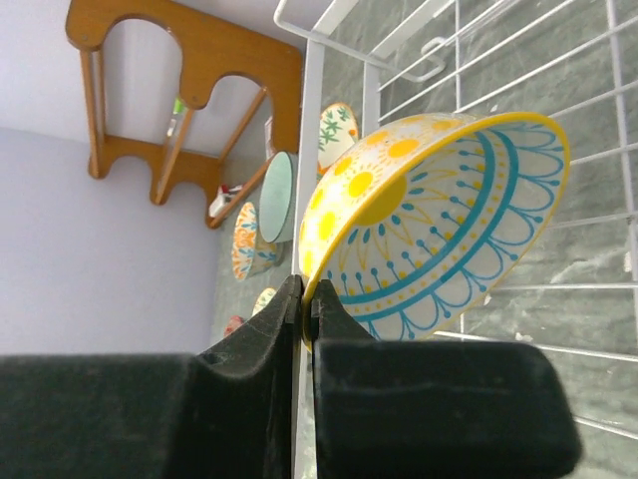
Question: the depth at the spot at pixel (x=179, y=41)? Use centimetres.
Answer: 52.9 centimetres, roughly.

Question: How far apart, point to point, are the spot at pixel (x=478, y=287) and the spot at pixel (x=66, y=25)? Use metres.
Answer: Estimated: 0.556 metres.

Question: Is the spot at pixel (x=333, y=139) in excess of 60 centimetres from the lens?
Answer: no

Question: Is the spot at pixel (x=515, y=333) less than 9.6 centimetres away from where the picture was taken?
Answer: no

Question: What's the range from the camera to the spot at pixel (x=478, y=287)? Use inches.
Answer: Depth: 7.8 inches.

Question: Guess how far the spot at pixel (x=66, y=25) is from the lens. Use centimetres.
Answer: Depth: 47.2 centimetres.

